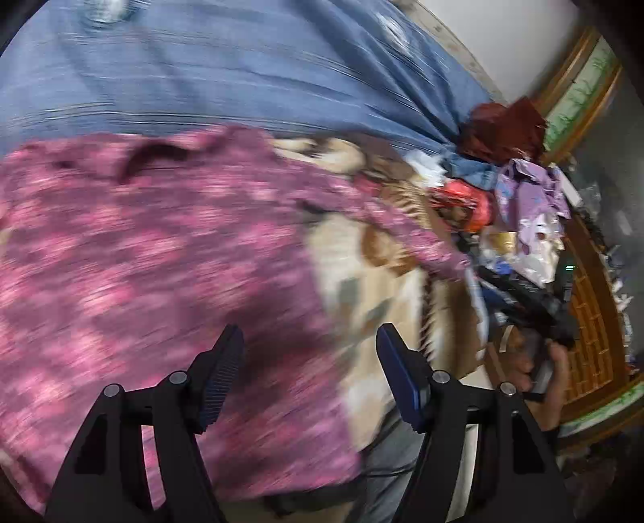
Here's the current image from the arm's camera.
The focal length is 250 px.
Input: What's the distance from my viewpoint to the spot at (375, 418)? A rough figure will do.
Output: I'd estimate 11 inches.
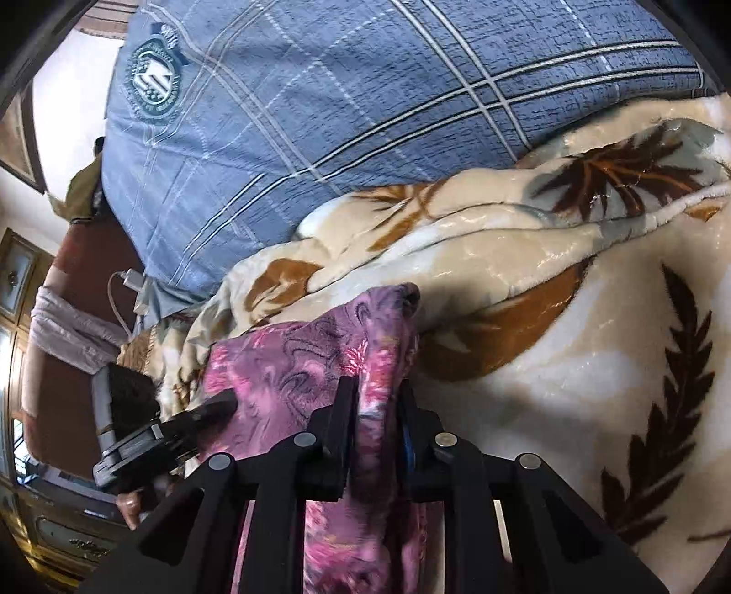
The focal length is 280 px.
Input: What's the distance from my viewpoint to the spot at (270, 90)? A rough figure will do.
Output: I'd estimate 6 inches.
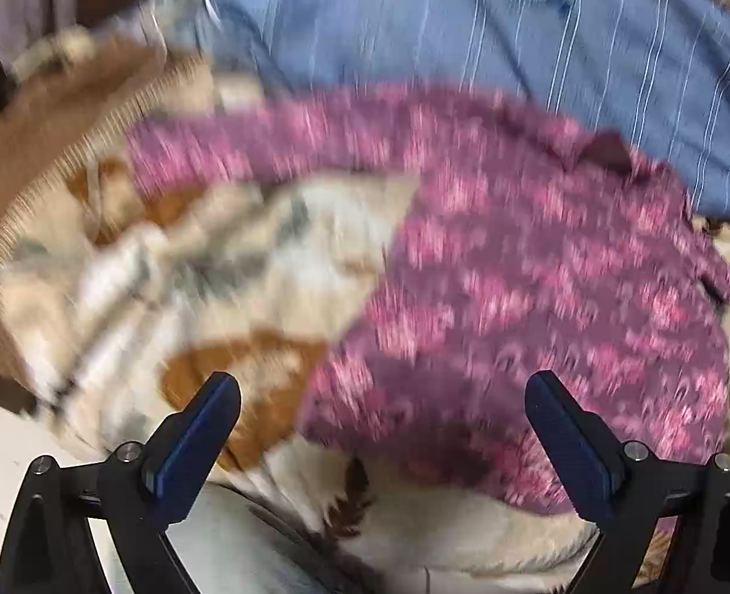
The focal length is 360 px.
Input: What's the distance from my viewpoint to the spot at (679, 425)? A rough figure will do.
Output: I'd estimate 9 inches.
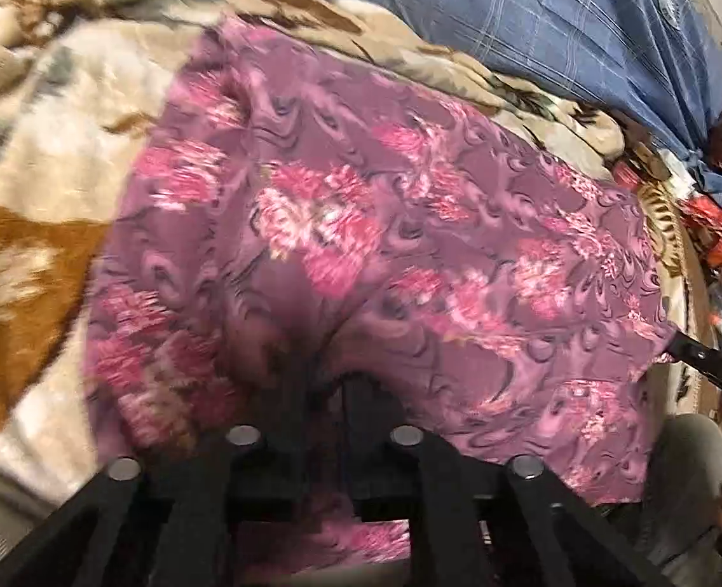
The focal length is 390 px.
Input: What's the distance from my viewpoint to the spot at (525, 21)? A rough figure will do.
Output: I'd estimate 17 inches.
